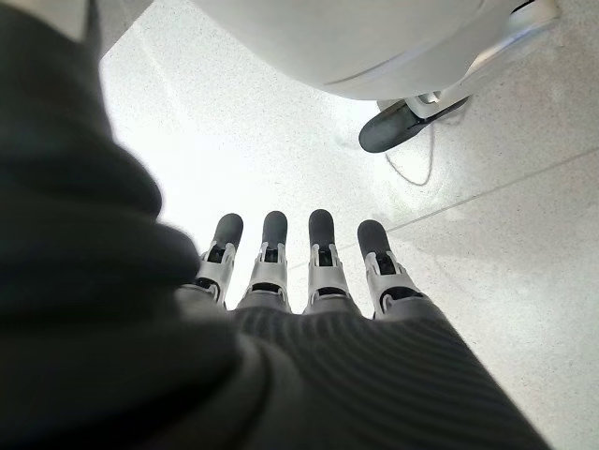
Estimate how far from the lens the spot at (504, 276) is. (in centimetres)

54.4 cm

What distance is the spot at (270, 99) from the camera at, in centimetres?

64.6 cm

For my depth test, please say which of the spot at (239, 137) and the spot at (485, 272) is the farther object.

the spot at (239, 137)

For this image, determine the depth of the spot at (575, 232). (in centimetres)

50.1 cm

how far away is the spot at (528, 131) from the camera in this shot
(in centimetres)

50.6 cm

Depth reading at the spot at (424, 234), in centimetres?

58.0 cm

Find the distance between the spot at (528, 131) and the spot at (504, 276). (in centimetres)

25.3 cm

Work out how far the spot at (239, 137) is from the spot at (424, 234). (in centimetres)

44.3 cm

